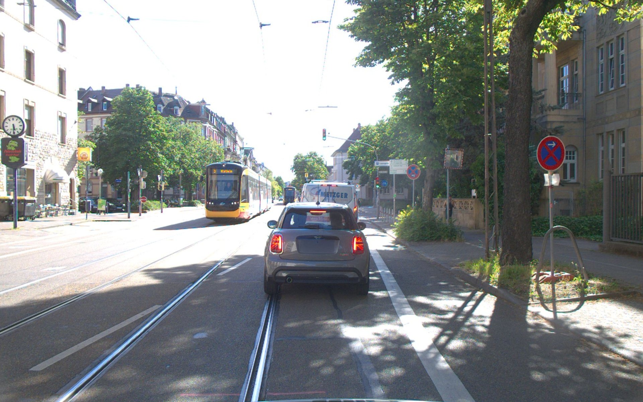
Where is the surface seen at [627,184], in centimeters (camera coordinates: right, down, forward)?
(796, -33, 1433)

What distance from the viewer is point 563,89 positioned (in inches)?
1247

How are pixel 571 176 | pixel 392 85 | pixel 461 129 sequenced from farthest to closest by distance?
pixel 571 176
pixel 461 129
pixel 392 85

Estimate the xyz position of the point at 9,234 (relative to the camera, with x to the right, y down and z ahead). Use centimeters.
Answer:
(-1363, 151, 2321)

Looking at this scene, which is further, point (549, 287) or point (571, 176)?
point (571, 176)

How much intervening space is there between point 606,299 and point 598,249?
7.43 meters

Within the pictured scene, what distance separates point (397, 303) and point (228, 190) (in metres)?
25.3

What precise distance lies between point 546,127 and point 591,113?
2152 mm

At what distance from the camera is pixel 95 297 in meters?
8.52

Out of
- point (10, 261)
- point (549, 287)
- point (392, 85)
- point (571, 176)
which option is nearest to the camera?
point (549, 287)

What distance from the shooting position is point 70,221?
110 feet

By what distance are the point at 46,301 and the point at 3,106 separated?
2958cm

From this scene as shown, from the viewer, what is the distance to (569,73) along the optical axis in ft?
94.8

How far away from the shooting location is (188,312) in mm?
7227

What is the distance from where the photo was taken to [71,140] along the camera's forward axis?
42.1 meters

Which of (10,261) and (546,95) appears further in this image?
(546,95)

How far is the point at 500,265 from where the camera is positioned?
36.1ft

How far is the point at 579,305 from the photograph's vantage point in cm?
829

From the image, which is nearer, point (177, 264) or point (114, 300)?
point (114, 300)

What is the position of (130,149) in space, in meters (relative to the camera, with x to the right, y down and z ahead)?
(-21.37, -5.03, 58.84)

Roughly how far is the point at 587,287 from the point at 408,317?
370 cm

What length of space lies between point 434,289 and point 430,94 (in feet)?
39.7

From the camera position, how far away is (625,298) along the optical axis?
853cm
